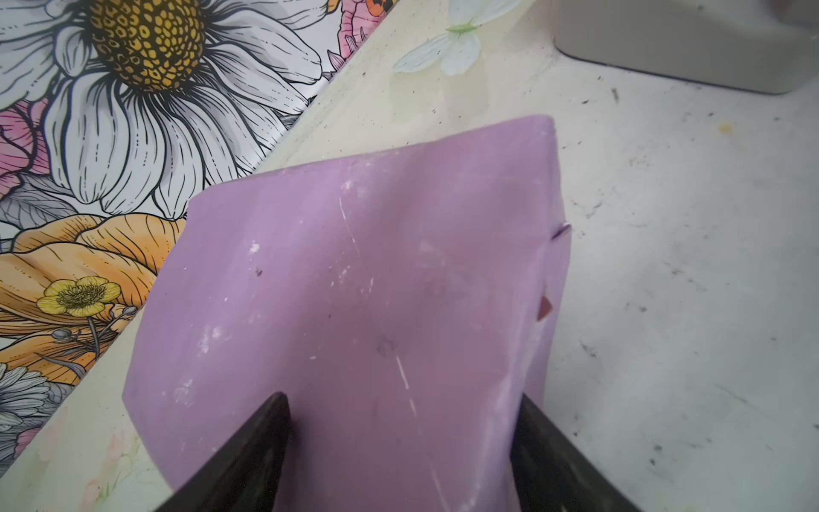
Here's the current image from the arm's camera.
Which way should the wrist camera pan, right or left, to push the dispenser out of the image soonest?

left

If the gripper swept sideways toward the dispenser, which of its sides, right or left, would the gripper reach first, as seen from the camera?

left

